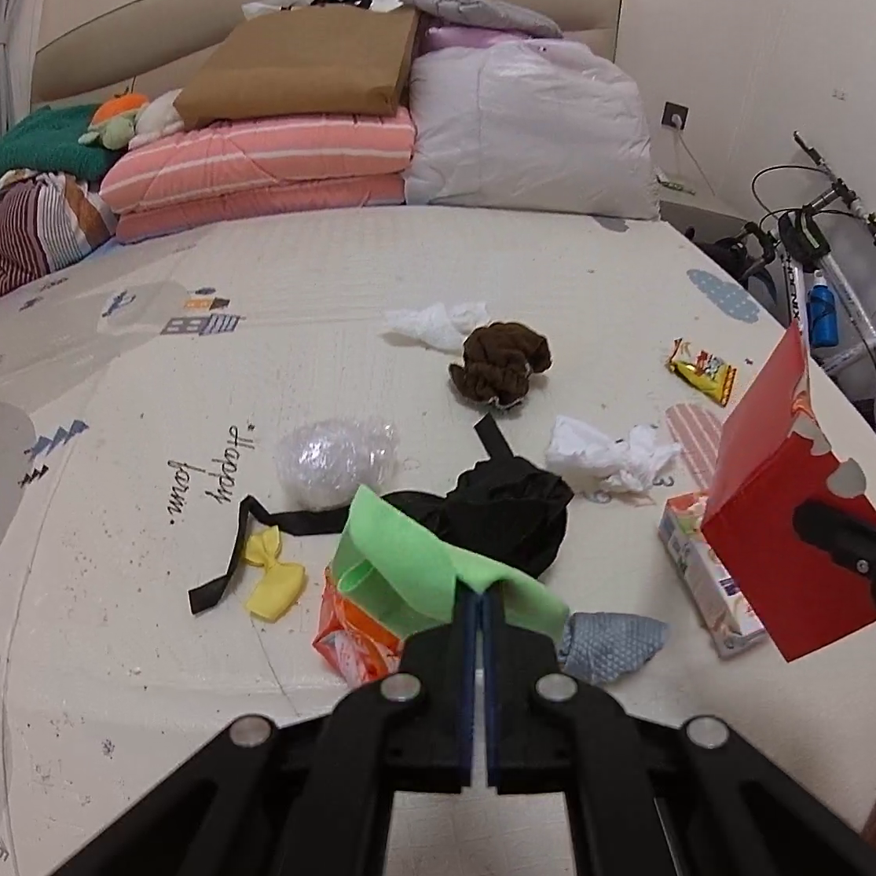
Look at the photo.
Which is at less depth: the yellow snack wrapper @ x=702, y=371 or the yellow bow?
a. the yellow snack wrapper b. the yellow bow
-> b
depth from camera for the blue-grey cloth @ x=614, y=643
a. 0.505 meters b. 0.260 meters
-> b
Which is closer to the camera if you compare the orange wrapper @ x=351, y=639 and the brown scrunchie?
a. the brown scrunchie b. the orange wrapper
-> b
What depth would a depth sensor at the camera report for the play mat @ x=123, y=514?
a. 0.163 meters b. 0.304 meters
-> b
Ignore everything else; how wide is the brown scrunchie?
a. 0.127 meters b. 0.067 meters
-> b
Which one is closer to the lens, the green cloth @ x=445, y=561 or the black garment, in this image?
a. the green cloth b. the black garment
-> a
